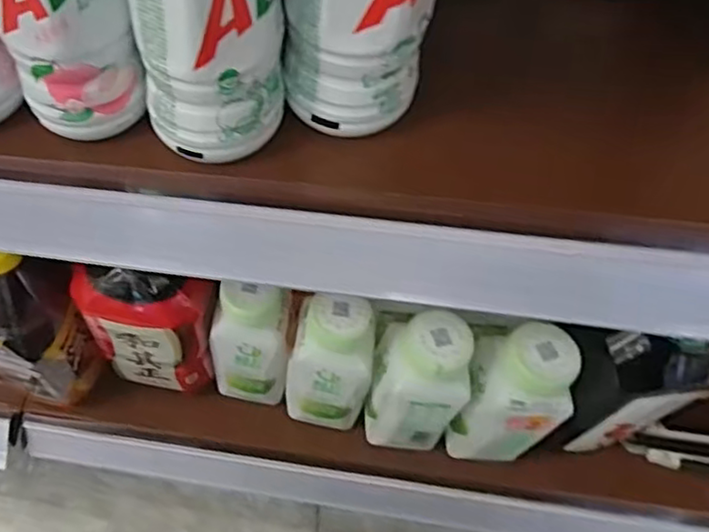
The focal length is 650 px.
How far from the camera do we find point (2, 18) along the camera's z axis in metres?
0.230

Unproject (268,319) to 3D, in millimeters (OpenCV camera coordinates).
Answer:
(-60, 33, 434)

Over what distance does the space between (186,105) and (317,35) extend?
63 millimetres

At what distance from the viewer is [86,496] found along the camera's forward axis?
2.285 ft

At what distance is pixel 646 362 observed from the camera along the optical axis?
436 mm

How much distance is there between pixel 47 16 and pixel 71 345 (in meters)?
0.290

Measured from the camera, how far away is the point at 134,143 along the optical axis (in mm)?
316

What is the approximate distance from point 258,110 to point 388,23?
0.068 meters

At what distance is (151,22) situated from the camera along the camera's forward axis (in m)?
0.229

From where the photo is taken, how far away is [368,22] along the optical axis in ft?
0.813

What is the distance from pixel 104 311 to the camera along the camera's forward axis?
42.0 centimetres

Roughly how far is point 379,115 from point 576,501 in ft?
1.335

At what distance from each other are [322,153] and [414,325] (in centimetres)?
13.0

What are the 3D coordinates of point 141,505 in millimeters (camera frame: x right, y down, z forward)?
(-232, 248, 705)

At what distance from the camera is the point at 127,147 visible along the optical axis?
12.52 inches

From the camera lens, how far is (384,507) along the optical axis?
24.46 inches

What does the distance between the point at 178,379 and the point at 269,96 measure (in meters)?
0.301

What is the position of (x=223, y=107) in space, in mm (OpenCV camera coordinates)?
(-57, -67, 264)
